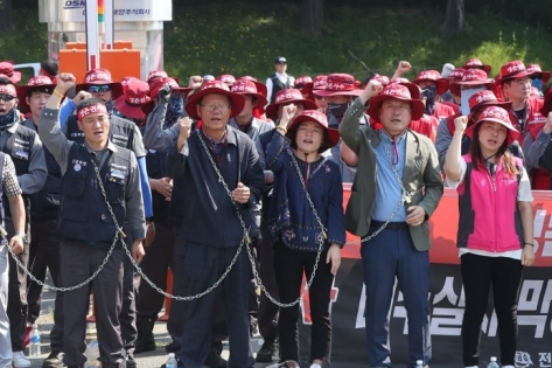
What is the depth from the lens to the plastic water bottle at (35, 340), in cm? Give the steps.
Edge pixels: (35, 324), (34, 357)
True span across the line of sight: about 25.2 cm
Span in pixels = sqrt((35 - 34)^2 + (357 - 324)^2) = 33 px
Focal length: about 1290 px
Depth = focal length * true span / span in pixels = 1290 * 25.2 / 33 = 985.1 cm
